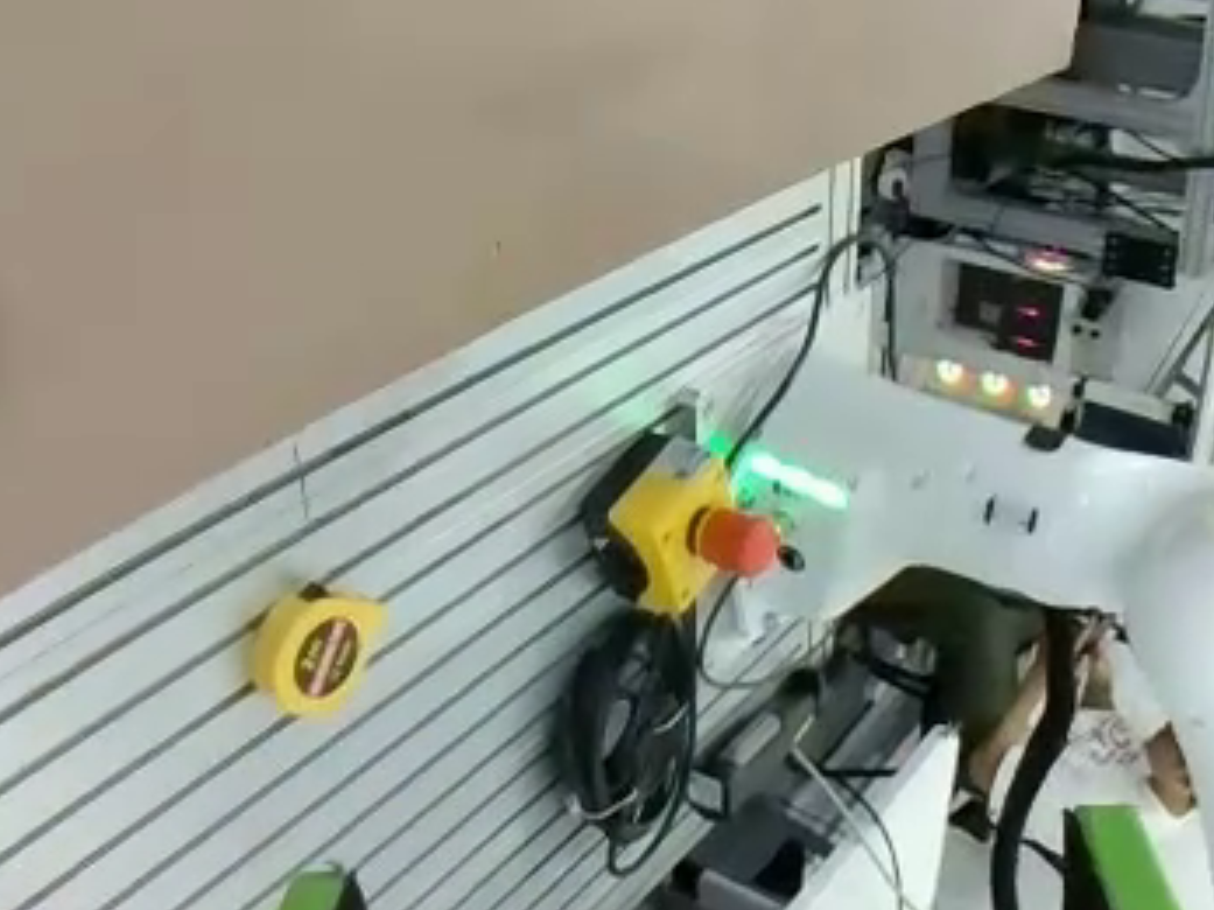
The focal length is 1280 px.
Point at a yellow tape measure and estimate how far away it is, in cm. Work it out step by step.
Position in the image: (320, 649)
Endpoints: (283, 711), (335, 588)
Apparent span = sqrt((335 - 283)^2 + (711 - 588)^2) = 134 px
Real span ≈ 6.1 cm
Depth = focal length * real span / apparent span = 1280 * 6.1 / 134 = 58.3 cm
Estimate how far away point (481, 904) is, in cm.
79.6
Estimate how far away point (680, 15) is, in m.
0.455
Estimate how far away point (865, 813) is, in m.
1.114
